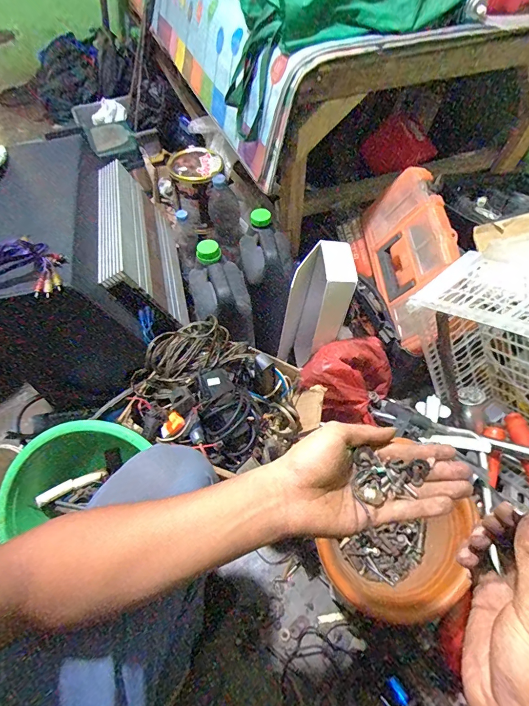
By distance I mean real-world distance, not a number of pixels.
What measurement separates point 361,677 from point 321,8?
3.753 ft

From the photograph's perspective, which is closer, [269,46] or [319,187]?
[269,46]

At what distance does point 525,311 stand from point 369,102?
1.745 ft

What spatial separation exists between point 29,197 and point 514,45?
1.04 meters

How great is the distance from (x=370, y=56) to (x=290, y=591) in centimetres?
97.5

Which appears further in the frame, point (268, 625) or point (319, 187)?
point (319, 187)

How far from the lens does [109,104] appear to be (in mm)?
1595

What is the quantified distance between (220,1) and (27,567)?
1.20 meters

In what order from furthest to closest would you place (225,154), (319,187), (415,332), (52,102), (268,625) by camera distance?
(52,102), (225,154), (319,187), (415,332), (268,625)

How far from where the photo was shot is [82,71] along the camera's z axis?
5.434ft

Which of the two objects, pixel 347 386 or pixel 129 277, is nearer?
pixel 129 277

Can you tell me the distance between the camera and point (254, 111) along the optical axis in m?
0.76

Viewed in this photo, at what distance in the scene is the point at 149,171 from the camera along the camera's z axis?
4.690 ft

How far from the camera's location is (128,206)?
862 mm

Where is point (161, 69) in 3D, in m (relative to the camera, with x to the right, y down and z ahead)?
(-0.387, -1.062, 1.404)

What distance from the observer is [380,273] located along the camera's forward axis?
0.91 metres

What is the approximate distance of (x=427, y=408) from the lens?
763 mm

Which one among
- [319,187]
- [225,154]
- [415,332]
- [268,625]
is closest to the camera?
[268,625]

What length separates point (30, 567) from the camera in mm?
294

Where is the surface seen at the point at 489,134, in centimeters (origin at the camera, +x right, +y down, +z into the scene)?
(57.2, -55.3, 95.1)

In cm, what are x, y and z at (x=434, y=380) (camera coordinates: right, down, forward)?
(33.7, 5.4, 74.3)

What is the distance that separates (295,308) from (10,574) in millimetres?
728

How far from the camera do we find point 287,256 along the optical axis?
0.86 m
